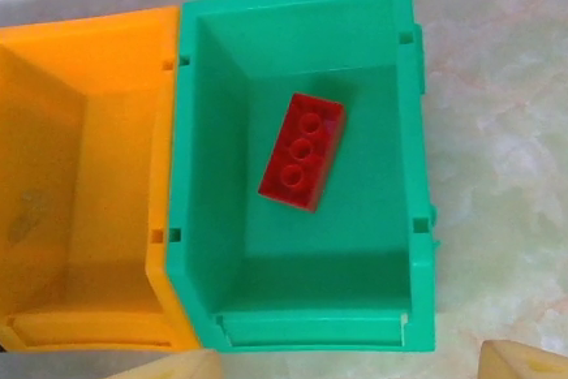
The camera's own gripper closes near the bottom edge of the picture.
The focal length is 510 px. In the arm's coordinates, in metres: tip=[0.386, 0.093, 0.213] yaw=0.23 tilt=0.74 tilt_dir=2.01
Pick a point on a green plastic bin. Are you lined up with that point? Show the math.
Green plastic bin: pixel (310, 292)
Spot straight below the gripper: (413, 336)
Gap right in the image ≈ -0.060 m
Gap up in the image ≈ 0.025 m
Image right, in the arm's axes = (cos(yaw), sin(yaw)) = (cos(0.23), sin(0.23)) = (0.974, 0.228)
Image up, in the arm's axes = (-sin(yaw), cos(yaw)) = (-0.228, 0.974)
Move = gap right × image right + gap up × image up = -0.060 × (0.974, 0.228) + 0.025 × (-0.228, 0.974) = (-0.064, 0.011) m
Goal = tip + move = (0.386, 0.093) + (-0.064, 0.011) = (0.322, 0.104) m
Length of the move = √((-0.064)² + 0.011²) = 0.065 m
Lined up (within 0.02 m)? 0.065 ≥ 0.02, so no
